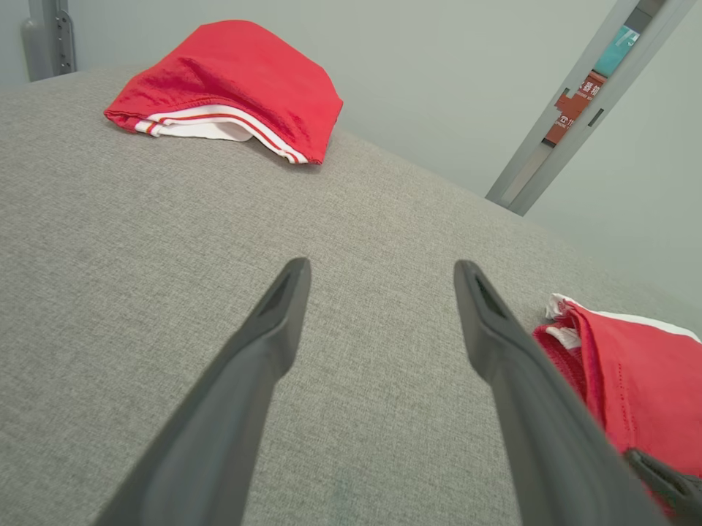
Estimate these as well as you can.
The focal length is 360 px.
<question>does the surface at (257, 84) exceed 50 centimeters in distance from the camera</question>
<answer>No</answer>
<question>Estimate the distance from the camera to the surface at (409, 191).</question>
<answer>37.5 centimeters</answer>
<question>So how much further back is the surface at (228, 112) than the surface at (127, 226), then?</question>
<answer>9.7 centimeters</answer>
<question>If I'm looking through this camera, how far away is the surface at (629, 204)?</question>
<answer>68.2 centimeters</answer>
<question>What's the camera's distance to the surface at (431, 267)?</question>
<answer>28.9 centimeters</answer>
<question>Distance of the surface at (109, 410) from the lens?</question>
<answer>16.4 centimeters</answer>
